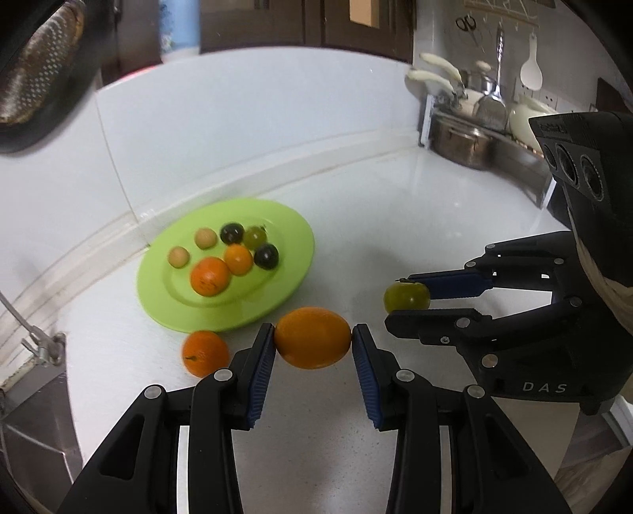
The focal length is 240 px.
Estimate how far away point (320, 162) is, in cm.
42.7
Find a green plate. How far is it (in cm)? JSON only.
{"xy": [277, 293], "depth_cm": 22.3}
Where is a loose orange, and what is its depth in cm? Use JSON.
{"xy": [205, 353], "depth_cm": 16.2}
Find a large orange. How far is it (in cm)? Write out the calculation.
Position in the image: (313, 343)
Edge pixels: (273, 338), (351, 338)
Apparent size = 351 - 273 = 78 px
Actual size ~ 3.7 cm
Depth = focal length * actual size / apparent size = 240 * 3.7 / 78 = 11.4 cm
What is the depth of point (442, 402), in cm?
6.4
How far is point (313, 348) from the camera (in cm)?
10.6
